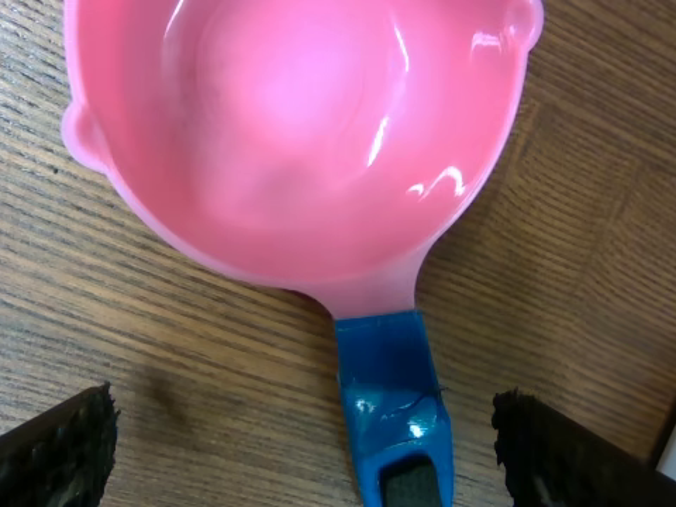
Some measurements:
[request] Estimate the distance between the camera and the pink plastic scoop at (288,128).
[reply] 0.102 m
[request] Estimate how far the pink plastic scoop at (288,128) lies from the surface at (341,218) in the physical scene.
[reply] 0.024 m
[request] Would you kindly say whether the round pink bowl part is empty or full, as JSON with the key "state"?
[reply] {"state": "empty"}
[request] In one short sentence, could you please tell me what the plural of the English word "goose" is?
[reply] The plural of "goose" is "geese".
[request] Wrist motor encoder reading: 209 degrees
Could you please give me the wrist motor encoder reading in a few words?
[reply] 209 degrees
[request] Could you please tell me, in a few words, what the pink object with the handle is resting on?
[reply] On a wooden surface
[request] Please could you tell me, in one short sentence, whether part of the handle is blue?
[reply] Yes, part of the handle is blue.
